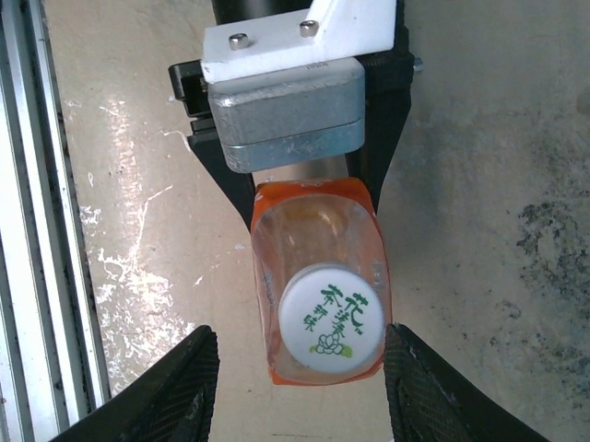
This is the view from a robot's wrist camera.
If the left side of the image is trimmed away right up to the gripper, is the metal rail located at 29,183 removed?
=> Yes
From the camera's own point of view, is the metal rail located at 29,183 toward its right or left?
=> Left
